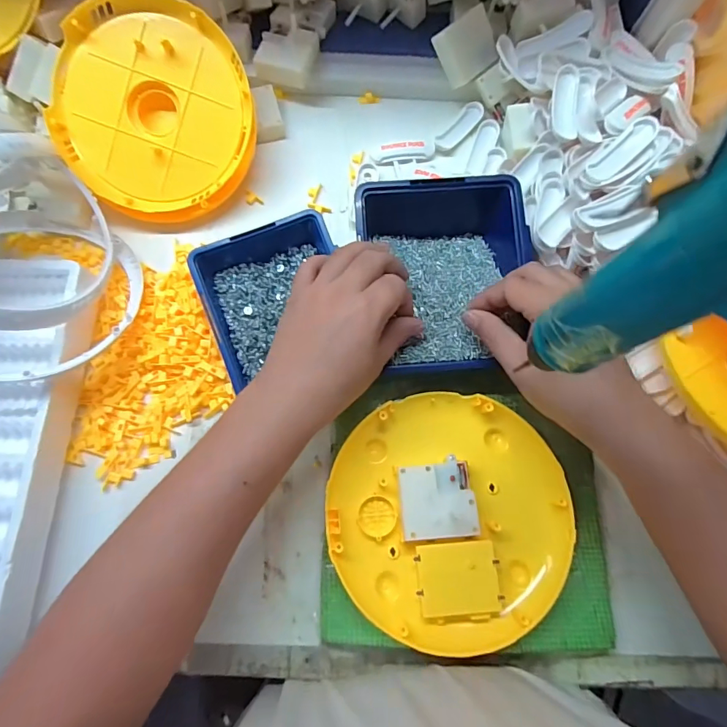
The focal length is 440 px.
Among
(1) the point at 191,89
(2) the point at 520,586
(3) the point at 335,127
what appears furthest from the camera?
(3) the point at 335,127

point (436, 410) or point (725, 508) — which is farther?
point (436, 410)

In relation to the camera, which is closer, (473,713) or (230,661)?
(473,713)

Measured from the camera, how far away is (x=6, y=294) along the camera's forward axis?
0.416 metres

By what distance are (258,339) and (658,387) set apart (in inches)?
14.09

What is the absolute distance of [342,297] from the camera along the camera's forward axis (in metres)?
0.307

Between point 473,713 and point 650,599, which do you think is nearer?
point 473,713

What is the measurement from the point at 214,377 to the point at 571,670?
0.376m

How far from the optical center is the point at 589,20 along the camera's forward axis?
1.344 feet

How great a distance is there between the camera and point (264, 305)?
386 millimetres

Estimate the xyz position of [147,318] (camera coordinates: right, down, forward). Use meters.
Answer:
(-0.200, -0.043, 0.401)

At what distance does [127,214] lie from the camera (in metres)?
0.417

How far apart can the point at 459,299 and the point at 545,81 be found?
219mm

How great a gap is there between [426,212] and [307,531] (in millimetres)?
312

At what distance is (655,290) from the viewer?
0.463 feet

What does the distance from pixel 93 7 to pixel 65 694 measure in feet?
1.685

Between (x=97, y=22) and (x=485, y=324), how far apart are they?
44.2 cm

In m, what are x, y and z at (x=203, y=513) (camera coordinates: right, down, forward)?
(-0.095, 0.087, 0.261)

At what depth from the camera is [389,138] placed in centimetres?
47.3

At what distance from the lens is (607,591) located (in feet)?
1.178

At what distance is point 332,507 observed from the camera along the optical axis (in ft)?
1.131

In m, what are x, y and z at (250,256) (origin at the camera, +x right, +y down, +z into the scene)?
(-0.106, -0.101, 0.401)

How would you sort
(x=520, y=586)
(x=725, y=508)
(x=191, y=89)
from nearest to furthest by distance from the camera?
(x=725, y=508) → (x=520, y=586) → (x=191, y=89)
